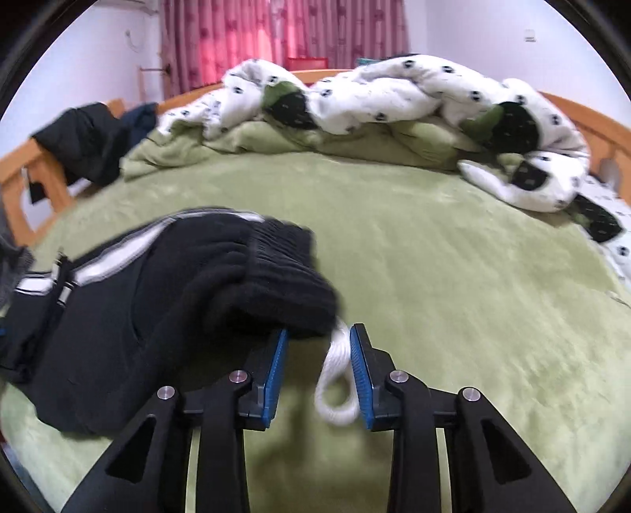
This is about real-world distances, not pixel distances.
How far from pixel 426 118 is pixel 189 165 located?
2.162ft

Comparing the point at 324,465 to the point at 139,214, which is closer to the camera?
the point at 324,465

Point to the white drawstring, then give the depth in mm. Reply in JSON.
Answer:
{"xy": [335, 390], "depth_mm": 152}

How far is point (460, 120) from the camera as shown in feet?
1.274

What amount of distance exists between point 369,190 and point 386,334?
278 mm

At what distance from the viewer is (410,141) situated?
0.463 m

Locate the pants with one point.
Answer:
(138, 315)

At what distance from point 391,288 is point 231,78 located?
73.3 cm

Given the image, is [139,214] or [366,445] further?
[139,214]

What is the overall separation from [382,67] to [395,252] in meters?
0.458

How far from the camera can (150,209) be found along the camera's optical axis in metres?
0.413

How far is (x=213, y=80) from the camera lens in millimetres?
1560

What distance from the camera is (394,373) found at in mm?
78

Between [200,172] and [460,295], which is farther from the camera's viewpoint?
[200,172]

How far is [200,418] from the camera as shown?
2.43 inches

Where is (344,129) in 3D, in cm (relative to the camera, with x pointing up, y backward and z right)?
(31.5, -48.2, 5.4)

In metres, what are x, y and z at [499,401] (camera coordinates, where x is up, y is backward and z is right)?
(-0.098, -0.124, 0.134)

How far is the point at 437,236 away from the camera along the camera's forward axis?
28.5cm

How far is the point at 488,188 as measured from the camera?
1.297 feet
